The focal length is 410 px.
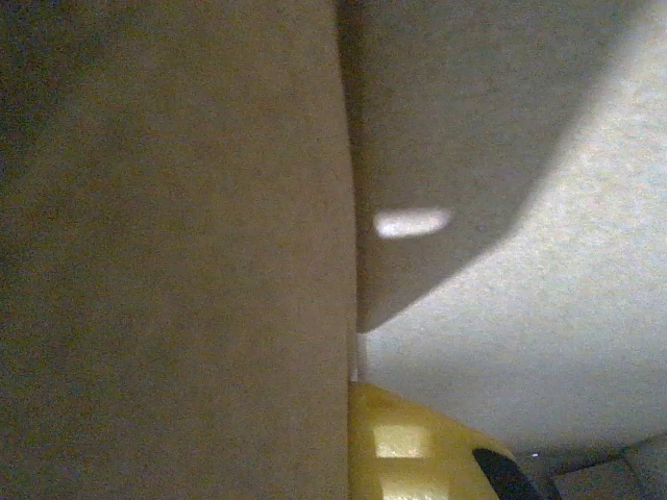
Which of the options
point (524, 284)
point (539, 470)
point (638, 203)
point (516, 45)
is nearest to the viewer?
point (516, 45)

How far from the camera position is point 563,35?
6.4 cm

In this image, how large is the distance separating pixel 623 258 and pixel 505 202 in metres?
0.04

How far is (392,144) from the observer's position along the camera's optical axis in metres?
0.08

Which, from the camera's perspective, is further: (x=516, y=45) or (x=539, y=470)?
(x=539, y=470)

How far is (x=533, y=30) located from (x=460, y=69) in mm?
12

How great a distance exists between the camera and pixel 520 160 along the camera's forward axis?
0.08 meters

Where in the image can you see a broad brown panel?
(178, 260)

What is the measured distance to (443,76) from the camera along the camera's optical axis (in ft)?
0.23

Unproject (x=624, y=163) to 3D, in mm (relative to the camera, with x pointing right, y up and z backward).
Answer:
(57, 18, -79)

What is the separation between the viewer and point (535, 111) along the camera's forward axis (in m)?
0.07

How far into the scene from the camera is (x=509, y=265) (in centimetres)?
10.7

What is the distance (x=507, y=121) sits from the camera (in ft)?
0.25

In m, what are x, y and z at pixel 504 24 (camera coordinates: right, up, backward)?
(0.027, 0.036, -0.064)

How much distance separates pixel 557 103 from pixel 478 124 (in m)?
0.01

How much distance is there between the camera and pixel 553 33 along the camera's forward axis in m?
0.06

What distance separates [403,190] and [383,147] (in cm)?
1.2

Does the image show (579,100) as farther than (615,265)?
No
